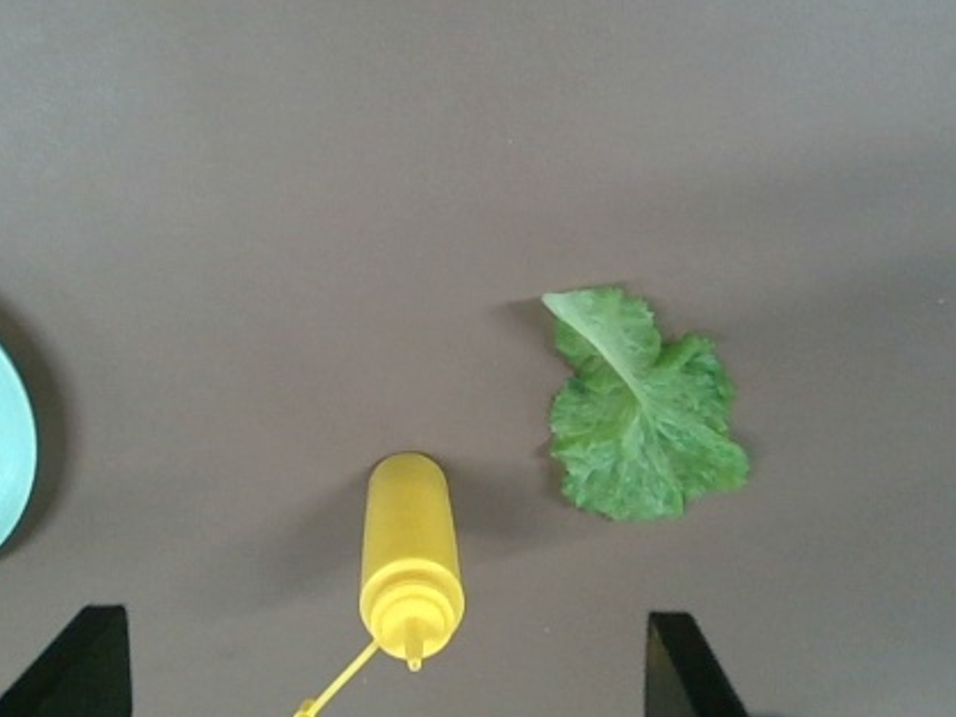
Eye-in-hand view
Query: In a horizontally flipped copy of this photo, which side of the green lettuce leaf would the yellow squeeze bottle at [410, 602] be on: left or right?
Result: Right
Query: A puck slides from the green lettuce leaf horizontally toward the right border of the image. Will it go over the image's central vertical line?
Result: No
